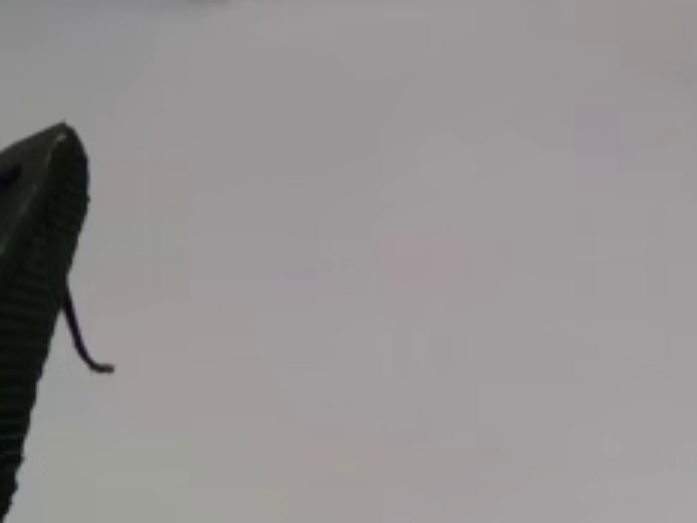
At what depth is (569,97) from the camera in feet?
1.281

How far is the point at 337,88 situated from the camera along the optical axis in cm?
40.3

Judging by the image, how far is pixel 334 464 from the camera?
0.889 ft

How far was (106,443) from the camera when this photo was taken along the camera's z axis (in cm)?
28.1

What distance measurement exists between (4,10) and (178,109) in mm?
136

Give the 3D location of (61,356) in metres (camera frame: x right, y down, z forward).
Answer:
(-0.089, 0.029, 0.306)

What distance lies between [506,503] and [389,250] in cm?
10.2

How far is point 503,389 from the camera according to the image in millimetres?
286

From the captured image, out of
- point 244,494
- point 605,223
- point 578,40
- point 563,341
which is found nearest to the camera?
point 244,494

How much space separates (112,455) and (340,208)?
0.120m

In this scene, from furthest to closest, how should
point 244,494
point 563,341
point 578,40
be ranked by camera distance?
point 578,40 > point 563,341 > point 244,494

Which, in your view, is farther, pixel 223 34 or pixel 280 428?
pixel 223 34

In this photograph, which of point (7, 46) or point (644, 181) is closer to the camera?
point (644, 181)

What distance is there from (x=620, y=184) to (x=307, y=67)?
0.476 ft

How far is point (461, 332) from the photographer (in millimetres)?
303

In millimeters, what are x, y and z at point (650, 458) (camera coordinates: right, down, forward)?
(82, 53, 266)

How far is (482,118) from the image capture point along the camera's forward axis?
1.257 feet

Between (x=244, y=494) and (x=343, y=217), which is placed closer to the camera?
(x=244, y=494)

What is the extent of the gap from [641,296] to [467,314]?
5.6cm

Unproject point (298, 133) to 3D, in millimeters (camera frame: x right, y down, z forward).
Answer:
(-19, -51, 383)

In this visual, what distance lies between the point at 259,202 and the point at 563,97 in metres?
0.133

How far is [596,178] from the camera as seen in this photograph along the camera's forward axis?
1.156 ft

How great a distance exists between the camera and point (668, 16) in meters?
0.432
